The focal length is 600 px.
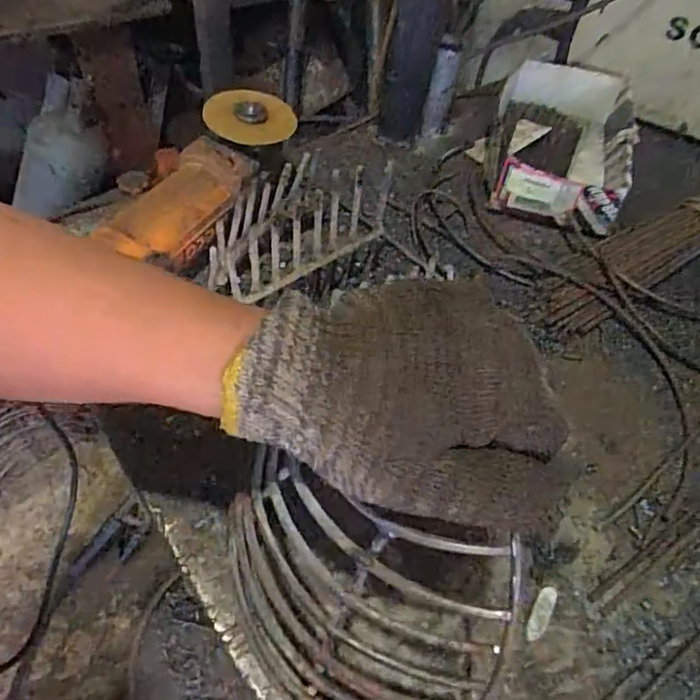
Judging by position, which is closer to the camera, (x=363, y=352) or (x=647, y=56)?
(x=363, y=352)

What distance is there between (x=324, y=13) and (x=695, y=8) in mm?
823

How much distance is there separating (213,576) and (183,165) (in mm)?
336

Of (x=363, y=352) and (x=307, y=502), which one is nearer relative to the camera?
(x=363, y=352)

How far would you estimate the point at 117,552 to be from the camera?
122.3cm

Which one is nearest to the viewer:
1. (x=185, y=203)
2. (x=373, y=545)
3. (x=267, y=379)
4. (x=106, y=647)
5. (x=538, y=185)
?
(x=267, y=379)

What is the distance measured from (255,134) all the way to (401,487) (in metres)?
0.39

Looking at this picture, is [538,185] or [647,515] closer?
[647,515]

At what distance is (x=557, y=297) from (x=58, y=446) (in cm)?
117.0

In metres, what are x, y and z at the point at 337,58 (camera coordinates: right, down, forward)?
(-0.028, -0.663, 1.364)

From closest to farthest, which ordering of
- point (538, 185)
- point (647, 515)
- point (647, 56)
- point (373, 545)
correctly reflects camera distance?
point (373, 545) < point (647, 515) < point (538, 185) < point (647, 56)

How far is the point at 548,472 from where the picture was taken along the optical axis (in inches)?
17.40

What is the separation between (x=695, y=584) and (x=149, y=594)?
3.480 feet

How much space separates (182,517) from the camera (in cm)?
39.6

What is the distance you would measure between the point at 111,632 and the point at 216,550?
94.8 cm

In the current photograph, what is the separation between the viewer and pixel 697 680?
1.205 ft

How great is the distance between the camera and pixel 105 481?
53.49 inches

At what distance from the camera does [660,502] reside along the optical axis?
44.1 cm

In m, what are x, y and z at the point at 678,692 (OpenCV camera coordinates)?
(0.198, 0.206, 0.361)

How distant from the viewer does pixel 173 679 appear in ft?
3.64

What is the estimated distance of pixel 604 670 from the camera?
36.8 centimetres

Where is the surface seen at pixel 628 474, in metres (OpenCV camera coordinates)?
(0.210, 0.094, 0.453)

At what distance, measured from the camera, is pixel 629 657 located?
373mm
